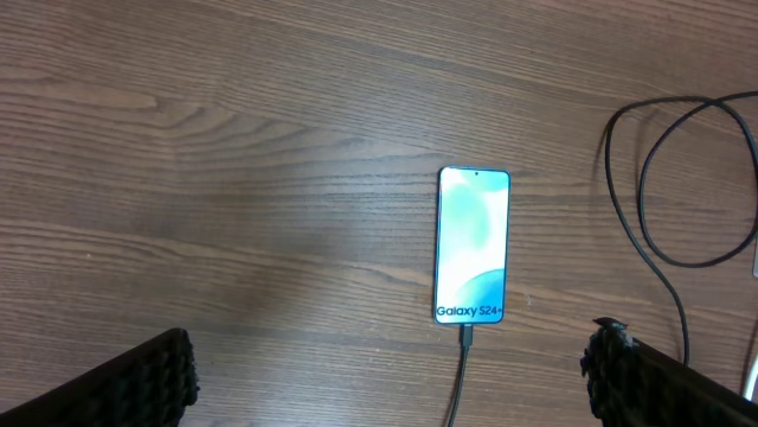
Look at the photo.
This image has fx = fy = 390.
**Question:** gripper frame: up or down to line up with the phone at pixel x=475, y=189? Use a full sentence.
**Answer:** To aim directly at the phone at pixel x=475, y=189, the end effector must shift, in its own frame, down.

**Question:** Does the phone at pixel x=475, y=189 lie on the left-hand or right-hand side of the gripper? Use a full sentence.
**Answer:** To bring the tool in line with the phone, nudge it right.

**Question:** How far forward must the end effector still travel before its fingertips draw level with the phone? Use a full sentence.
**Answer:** Along where the gripper points, the separation between its tips and the phone is 11.3 in.

